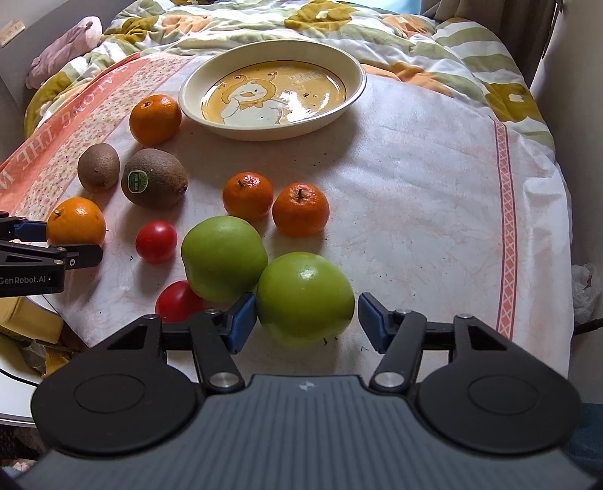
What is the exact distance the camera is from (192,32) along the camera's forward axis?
828 mm

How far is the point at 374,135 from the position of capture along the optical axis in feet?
0.852

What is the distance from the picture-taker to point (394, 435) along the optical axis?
39 mm

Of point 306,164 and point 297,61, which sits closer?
point 306,164

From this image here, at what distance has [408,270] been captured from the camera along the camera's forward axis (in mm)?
191

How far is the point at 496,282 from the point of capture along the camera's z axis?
0.597 ft

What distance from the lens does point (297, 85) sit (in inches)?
11.64

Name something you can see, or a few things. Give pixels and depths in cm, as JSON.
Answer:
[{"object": "table", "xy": [433, 181], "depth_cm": 23.1}, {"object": "duck-printed plate", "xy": [362, 81], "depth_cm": 25.2}]

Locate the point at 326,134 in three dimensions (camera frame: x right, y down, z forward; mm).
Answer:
(21, -94, 261)

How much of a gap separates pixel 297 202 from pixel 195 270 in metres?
0.079

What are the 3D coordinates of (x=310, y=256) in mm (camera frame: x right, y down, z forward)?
(3, 12, 138)

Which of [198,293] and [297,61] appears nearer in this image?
[198,293]

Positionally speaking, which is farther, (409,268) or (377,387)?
(409,268)

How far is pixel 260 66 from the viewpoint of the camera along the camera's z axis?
32.2cm

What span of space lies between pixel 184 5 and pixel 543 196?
165.9cm

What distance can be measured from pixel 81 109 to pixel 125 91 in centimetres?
9.5

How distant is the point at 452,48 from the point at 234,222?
1.059m

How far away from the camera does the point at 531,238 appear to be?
19.5 centimetres
